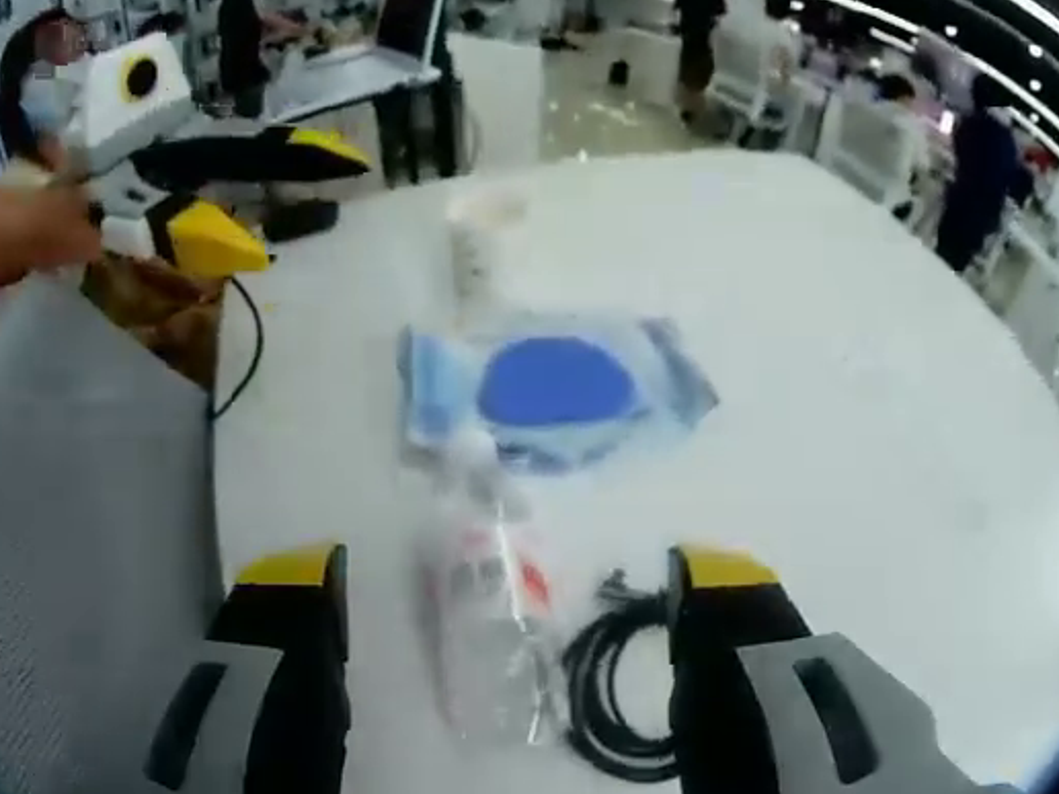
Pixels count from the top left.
Estimate the real-world distance between the plastic bottle seen at (501, 671) and the blue disc seen at (546, 380).
=> About 204 mm, straight-line.
Work out how long the blue disc is.
=> It's 111 mm long.
Checking: how far is the blue disc from my camera right now?
=> 316 mm or so.
Guess how far the plastic bottle seen at (501, 671) is from the lens.
=> Approximately 153 mm.
